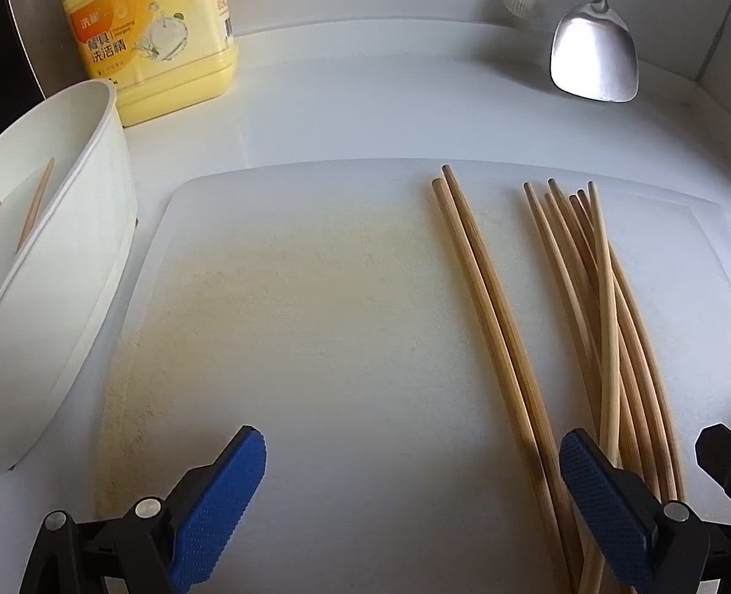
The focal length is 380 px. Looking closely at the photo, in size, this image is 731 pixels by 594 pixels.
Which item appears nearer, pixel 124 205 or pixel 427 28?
pixel 124 205

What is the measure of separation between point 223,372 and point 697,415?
205 mm

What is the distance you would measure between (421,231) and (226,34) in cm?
25.5

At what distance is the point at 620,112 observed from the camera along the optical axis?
270mm

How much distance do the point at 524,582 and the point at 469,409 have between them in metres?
0.067

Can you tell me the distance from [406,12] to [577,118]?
0.194 m

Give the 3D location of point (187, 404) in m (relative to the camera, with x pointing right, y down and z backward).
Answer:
(-0.071, 0.040, -0.133)

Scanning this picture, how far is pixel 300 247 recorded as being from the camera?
0.169 m

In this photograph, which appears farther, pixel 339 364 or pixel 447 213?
pixel 447 213

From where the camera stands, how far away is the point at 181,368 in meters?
0.141

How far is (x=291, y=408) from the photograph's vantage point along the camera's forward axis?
0.427 ft

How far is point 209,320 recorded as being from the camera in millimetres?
152

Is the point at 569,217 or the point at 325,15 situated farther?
the point at 325,15

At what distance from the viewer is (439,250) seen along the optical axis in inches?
6.46

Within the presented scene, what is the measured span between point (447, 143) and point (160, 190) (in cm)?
19.0

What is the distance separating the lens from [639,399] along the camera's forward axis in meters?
0.116

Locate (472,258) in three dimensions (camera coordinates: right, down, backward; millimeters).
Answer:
(45, -17, -156)

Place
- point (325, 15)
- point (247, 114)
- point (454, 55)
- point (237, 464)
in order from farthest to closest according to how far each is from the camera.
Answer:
point (454, 55)
point (325, 15)
point (247, 114)
point (237, 464)

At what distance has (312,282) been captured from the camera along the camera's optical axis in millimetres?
159

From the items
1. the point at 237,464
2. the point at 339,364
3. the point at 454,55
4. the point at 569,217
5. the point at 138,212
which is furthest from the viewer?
the point at 454,55

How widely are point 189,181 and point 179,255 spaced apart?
0.203 feet

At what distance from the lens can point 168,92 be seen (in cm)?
26.4

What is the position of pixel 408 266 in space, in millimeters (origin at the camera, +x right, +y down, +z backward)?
(18, -13, -160)
